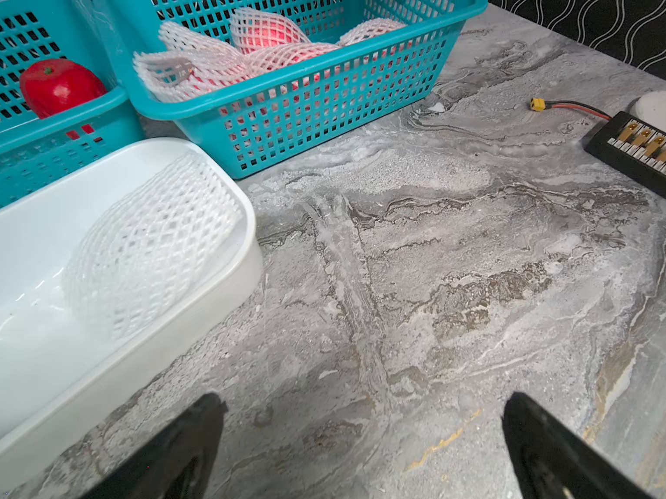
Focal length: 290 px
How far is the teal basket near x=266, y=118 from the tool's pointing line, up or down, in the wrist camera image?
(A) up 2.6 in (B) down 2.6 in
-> (A)
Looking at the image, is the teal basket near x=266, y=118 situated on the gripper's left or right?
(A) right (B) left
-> (B)
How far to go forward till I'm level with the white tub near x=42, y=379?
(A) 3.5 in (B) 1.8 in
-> (A)
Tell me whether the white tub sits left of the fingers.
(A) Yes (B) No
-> (A)
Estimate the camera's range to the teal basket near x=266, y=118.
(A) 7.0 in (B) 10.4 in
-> (B)
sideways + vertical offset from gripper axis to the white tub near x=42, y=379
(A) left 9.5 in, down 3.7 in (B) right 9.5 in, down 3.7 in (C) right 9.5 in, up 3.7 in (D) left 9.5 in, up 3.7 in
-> (A)
